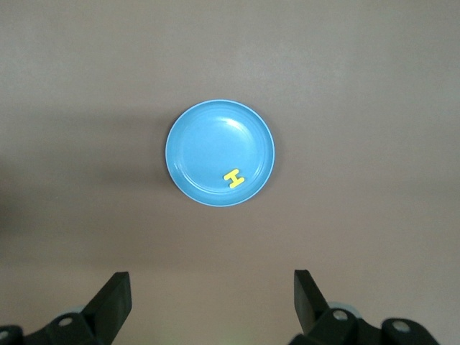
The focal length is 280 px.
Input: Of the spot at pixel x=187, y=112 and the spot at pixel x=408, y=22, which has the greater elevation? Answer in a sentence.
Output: The spot at pixel x=187, y=112 is higher.
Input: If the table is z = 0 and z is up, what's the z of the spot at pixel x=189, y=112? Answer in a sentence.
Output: Its height is 0.8in.
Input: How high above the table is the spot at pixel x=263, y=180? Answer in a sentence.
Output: It's 0.9in up.
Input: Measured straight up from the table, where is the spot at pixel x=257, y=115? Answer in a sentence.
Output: Its height is 1.1in.
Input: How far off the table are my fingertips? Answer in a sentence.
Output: The tips are 14.9in up.
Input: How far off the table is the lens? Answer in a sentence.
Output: The camera is at 20.5in.
